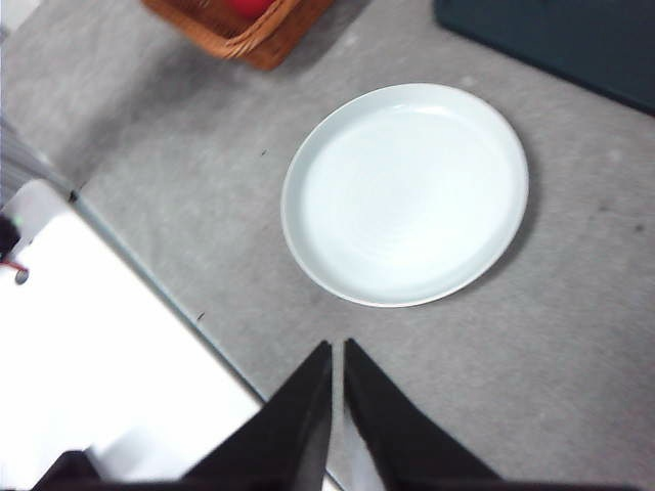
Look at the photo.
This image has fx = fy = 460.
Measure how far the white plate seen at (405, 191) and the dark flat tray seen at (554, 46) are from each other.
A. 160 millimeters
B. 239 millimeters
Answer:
A
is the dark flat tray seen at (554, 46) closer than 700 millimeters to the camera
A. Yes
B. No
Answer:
A
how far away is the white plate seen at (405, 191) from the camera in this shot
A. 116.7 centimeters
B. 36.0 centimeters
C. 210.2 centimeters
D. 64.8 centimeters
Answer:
B
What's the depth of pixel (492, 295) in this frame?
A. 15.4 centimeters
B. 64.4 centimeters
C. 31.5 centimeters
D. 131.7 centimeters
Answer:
C
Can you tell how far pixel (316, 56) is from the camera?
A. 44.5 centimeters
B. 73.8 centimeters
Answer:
A
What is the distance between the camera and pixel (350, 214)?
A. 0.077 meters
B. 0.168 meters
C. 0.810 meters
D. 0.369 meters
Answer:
D
